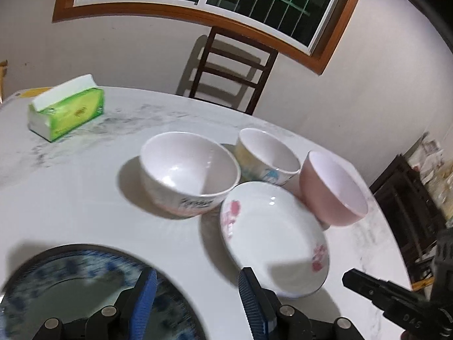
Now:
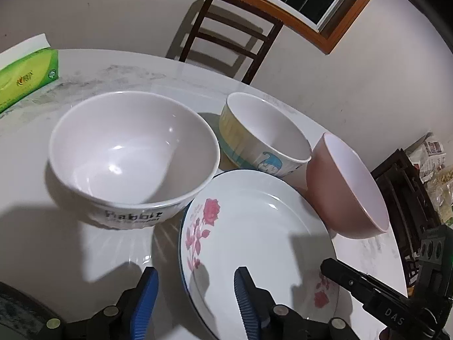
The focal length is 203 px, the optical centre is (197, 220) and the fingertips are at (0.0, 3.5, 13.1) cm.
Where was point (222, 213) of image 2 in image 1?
[242, 210]
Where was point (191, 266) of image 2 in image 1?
[228, 238]
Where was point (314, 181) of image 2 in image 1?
[305, 187]
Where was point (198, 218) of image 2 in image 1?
[228, 211]
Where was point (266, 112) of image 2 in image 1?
[266, 141]
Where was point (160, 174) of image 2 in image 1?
[200, 186]
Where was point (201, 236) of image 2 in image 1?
[230, 222]
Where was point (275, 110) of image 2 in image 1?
[273, 139]
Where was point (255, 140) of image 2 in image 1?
[260, 162]
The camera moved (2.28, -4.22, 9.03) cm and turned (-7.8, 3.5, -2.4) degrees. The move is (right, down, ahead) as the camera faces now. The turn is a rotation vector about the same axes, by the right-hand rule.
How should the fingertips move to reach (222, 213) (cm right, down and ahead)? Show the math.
Same point in image 1: (242, 210)
Lens distortion: small
With the camera's turn undone = (242, 210) rotated by (7.8, -3.5, 2.4) degrees = (231, 184)
Parallax in y = 184 - 213 = -29 px
Pixels from centre = 184 - 220 = -36 px
Depth = (focal length * move down - pixels from centre * move ahead) / parallax = (203 * (-4.22) - (-36) * 9.03) / (-29) = (-856.66 - (-325.08)) / (-29) = -531.58 / (-29) = 18.3 cm
Right of the camera = (x - centre x) * depth / focal length = (222 - 197) * 18.3 / 203 = 2.3 cm
Down from the camera = (y - centre y) * depth / focal length = (213 - 220) * 18.3 / 203 = -0.6 cm
From the fingertips = (right, down, depth) - fingertips = (2.3, -0.6, 18.3) - (0.0, 3.5, 13.1) = (2.3, -4.1, 5.2) cm
Between the fingers? no
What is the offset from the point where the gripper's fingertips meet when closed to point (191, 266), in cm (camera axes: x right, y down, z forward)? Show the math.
Same point in image 1: (228, 238)
Lens distortion: small
With the camera's turn undone = (228, 238) rotated by (7.8, -3.5, 2.4) degrees = (215, 211)
Parallax in y = 211 - 266 = -55 px
Pixels from centre = 211 - 220 = -9 px
Depth = (focal length * move down - pixels from centre * move ahead) / parallax = (203 * (-4.22) - (-9) * 9.03) / (-55) = (-856.66 - (-81.27)) / (-55) = -775.39 / (-55) = 14.1 cm
Right of the camera = (x - centre x) * depth / focal length = (191 - 197) * 14.1 / 203 = -0.4 cm
Down from the camera = (y - centre y) * depth / focal length = (266 - 220) * 14.1 / 203 = 3.2 cm
From the fingertips = (right, down, depth) - fingertips = (-0.4, 3.2, 14.1) - (0.0, 3.5, 13.1) = (-0.4, -0.3, 1.0) cm
Between the fingers? maybe
